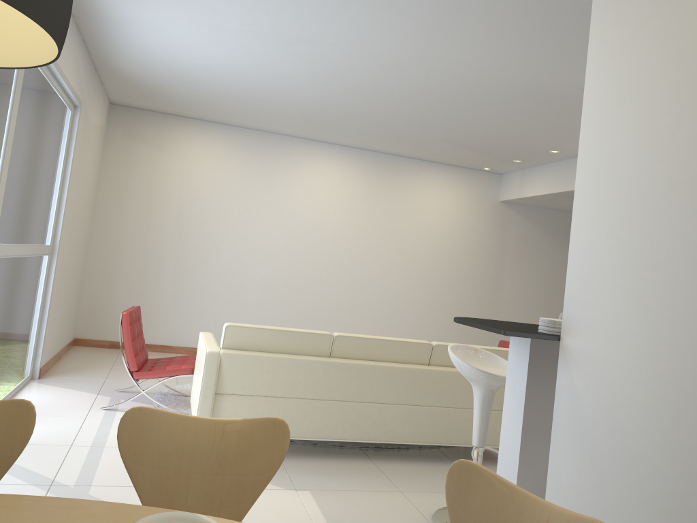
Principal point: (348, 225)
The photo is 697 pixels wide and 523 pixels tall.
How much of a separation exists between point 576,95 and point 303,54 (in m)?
2.47

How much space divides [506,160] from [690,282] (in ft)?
22.0

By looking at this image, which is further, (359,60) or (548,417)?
(359,60)

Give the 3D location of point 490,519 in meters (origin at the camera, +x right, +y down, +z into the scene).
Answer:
(0.37, 0.77, 1.59)

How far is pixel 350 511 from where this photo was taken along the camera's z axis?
349 centimetres

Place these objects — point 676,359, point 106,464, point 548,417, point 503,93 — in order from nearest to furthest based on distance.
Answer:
1. point 676,359
2. point 548,417
3. point 106,464
4. point 503,93

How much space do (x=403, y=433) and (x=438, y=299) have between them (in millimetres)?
4785

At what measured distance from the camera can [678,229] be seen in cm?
207

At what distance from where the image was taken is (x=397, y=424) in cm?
449

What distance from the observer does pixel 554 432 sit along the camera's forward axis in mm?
2552

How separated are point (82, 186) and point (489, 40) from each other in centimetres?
466

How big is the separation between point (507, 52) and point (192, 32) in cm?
258

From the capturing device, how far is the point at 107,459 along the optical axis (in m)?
3.86

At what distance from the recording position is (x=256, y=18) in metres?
4.57

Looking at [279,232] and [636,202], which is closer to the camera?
[636,202]

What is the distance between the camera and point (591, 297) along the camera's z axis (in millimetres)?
2447

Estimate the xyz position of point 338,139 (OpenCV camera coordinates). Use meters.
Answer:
(-0.14, -1.22, 8.48)

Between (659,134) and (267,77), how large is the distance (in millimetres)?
4451

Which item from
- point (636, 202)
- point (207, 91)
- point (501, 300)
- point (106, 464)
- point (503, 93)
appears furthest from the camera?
point (501, 300)

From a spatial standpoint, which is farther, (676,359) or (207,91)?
(207,91)

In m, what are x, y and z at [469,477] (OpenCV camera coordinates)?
(0.33, 0.69, 1.67)

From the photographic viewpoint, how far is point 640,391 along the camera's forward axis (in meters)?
2.13

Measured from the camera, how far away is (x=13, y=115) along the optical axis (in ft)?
12.9
